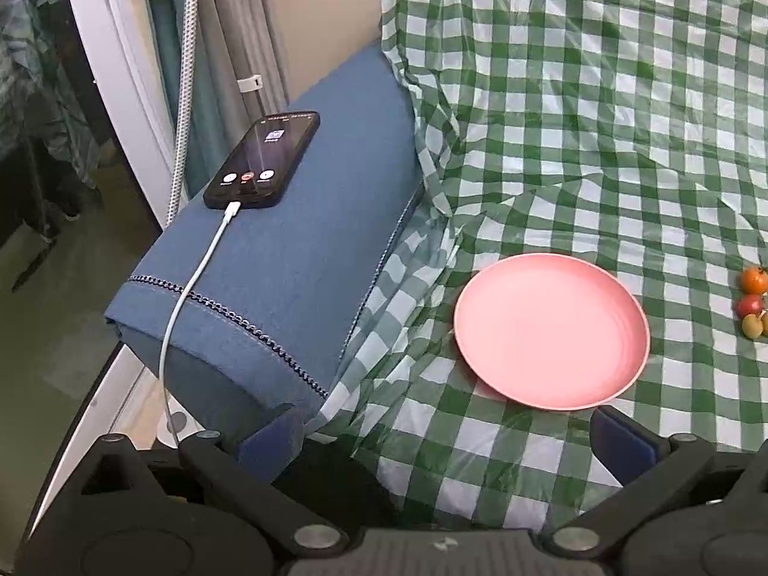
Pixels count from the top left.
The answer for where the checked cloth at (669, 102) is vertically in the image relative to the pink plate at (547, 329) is up.
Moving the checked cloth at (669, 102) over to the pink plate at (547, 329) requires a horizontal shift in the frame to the left.
